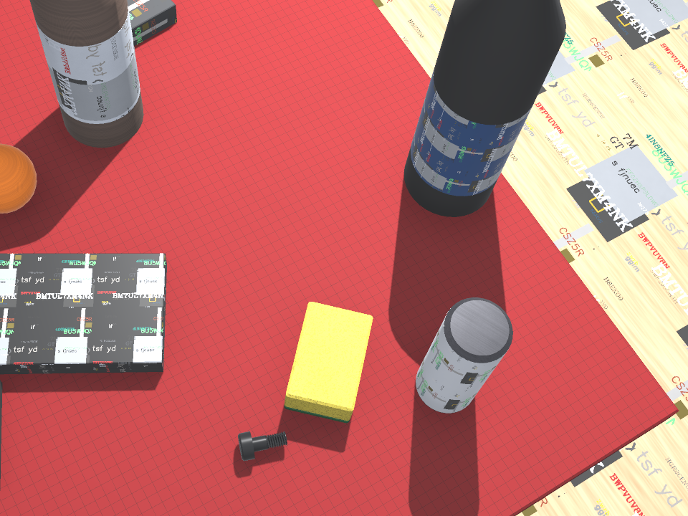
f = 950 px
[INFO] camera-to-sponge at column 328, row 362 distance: 79.3 cm
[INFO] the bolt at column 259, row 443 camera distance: 77.6 cm
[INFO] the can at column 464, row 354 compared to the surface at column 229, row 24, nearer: The can at column 464, row 354
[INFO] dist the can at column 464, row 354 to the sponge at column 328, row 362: 13.5 cm
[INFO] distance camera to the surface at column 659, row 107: 176.6 cm
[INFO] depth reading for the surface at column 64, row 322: 79.7 cm
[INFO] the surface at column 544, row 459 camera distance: 81.2 cm
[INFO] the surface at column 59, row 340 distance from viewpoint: 79.0 cm
